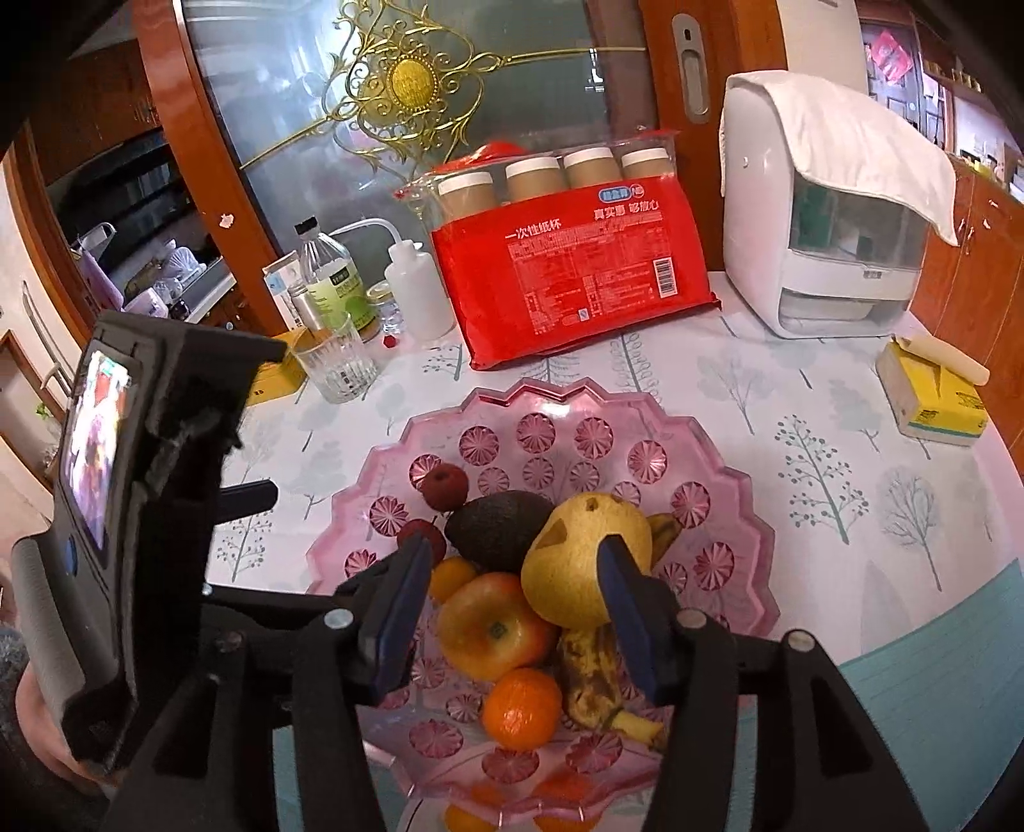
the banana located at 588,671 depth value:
0.174 m
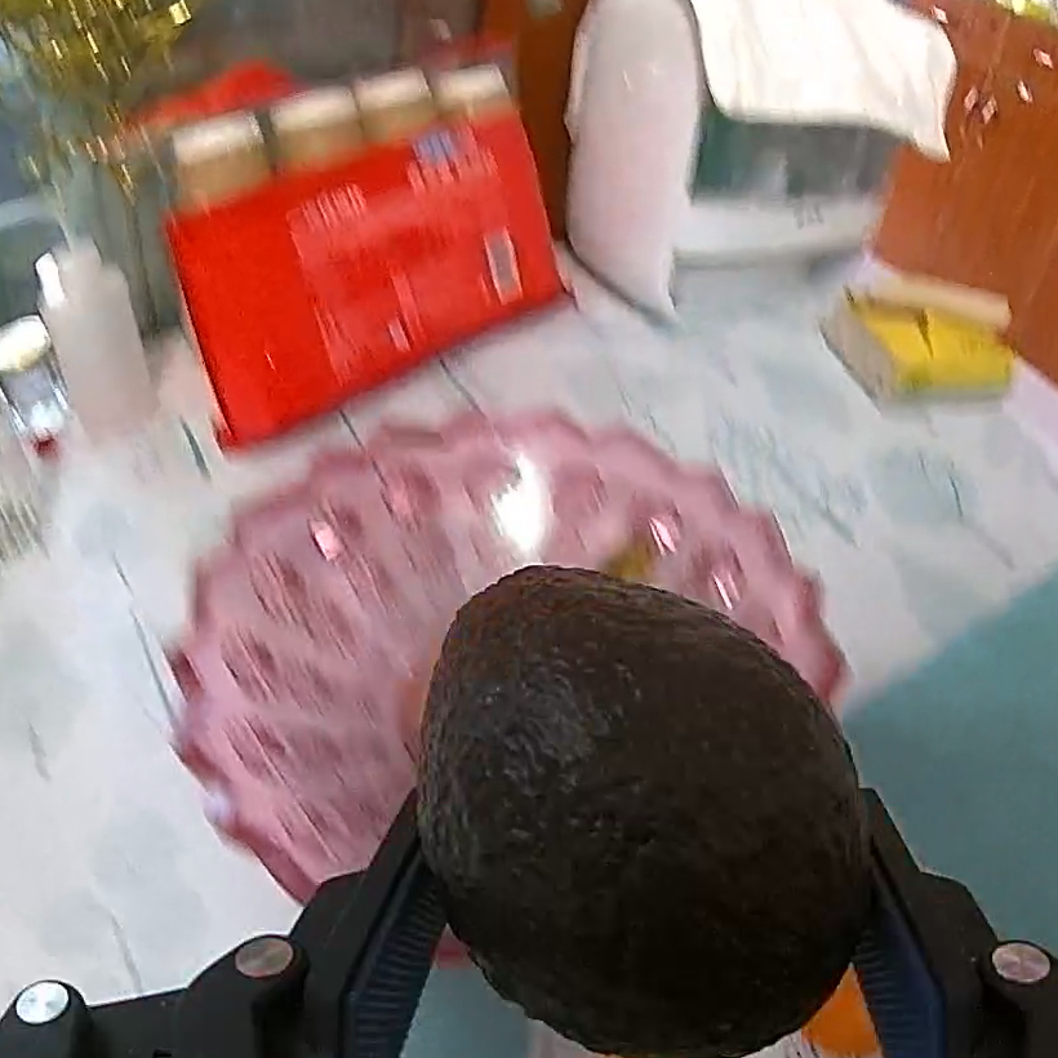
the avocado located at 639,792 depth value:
0.080 m
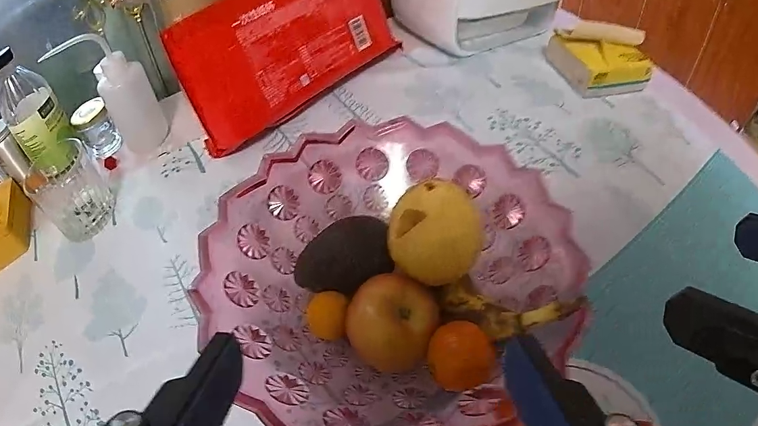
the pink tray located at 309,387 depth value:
0.258 m
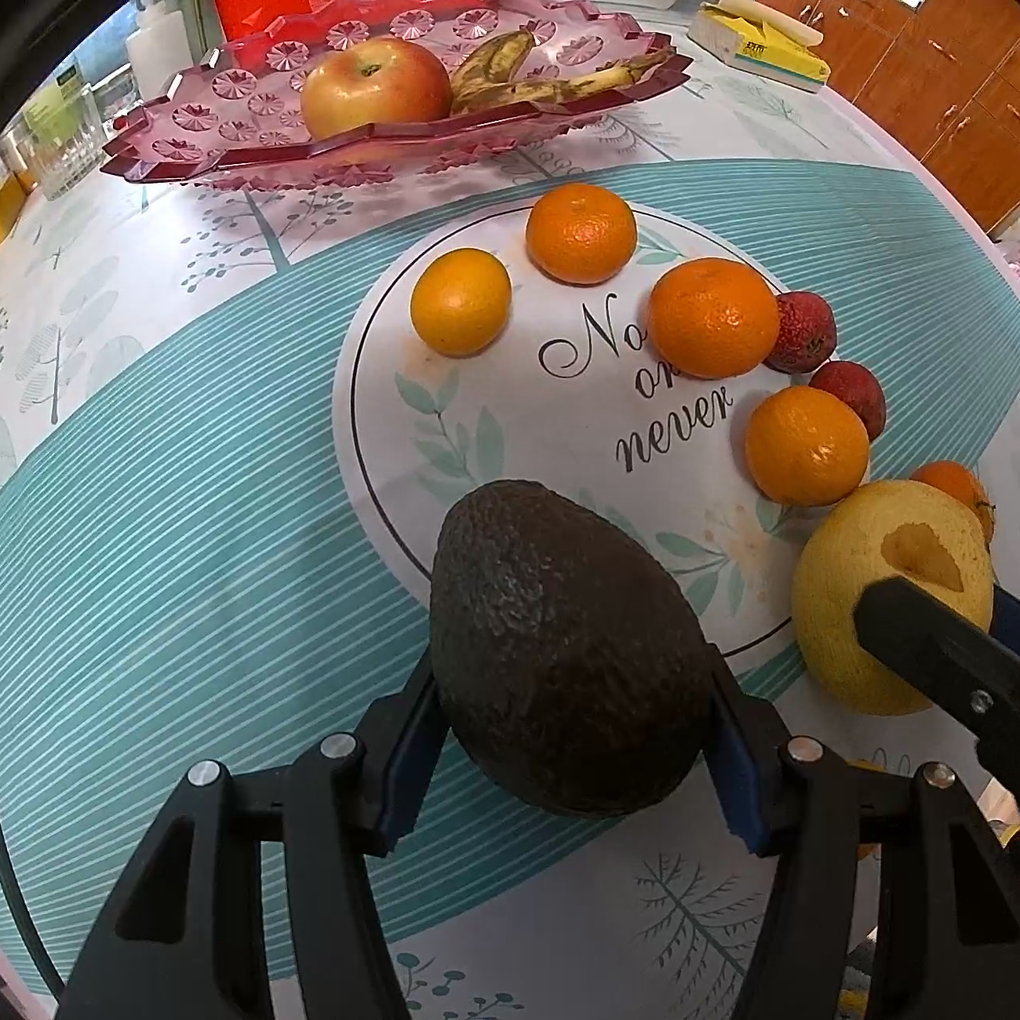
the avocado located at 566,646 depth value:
0.080 m
